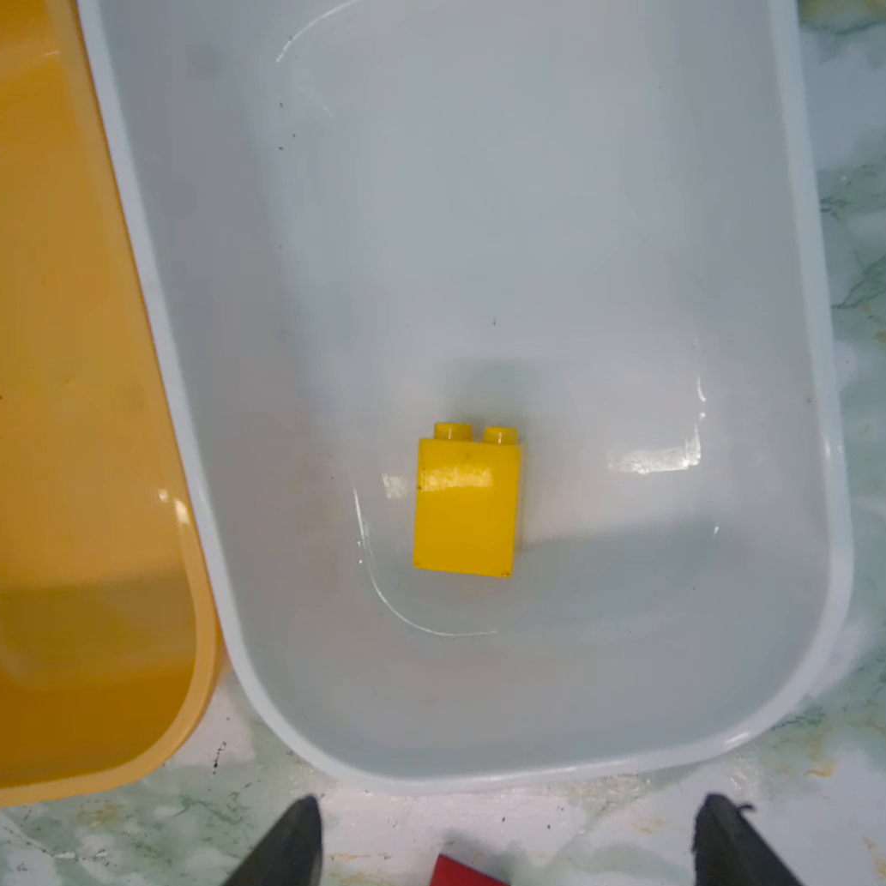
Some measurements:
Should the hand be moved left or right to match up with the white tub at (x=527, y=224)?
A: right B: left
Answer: A: right
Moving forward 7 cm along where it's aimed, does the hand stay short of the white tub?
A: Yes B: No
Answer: A: Yes
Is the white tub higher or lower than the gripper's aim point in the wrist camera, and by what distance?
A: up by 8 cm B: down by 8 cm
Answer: A: up by 8 cm
